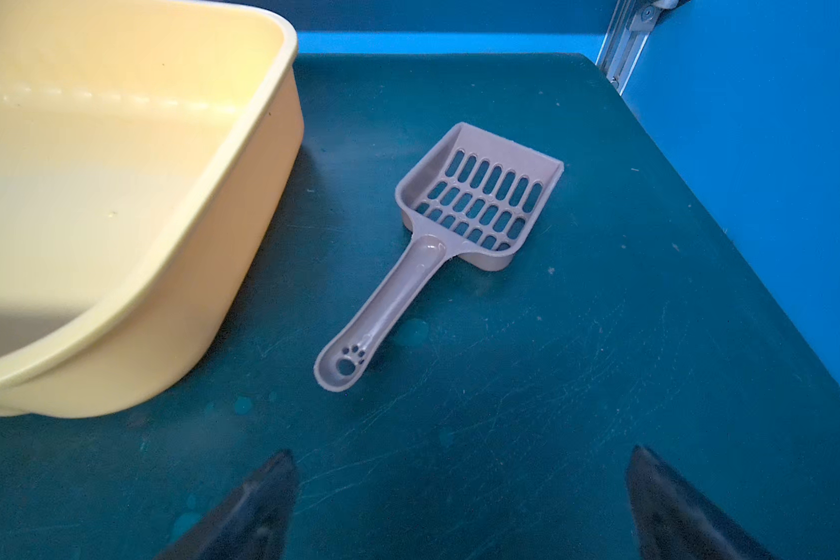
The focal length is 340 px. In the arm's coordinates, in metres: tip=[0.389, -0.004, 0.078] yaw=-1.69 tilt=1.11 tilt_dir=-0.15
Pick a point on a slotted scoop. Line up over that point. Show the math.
Slotted scoop: at (464, 218)
Where the gripper would land: (443, 512)
Gap right in the picture ≈ 0.009 m
Gap up in the picture ≈ 0.161 m
Picture right, in the arm's axes = (cos(yaw), sin(yaw)) = (cos(-1.69), sin(-1.69)) = (-0.119, -0.993)
Picture up, in the arm's axes = (-sin(yaw), cos(yaw)) = (0.993, -0.119)
Move = gap right · picture right + gap up · picture up = 0.009 · (-0.119, -0.993) + 0.161 · (0.993, -0.119) = (0.159, -0.028) m
New position = tip + move = (0.389, -0.004) + (0.159, -0.028) = (0.548, -0.032) m
Length of the move = √(0.159² + (-0.028)²) = 0.161 m
Lined up to begin with (within 0.02 m)? 0.161 ≥ 0.02, so no
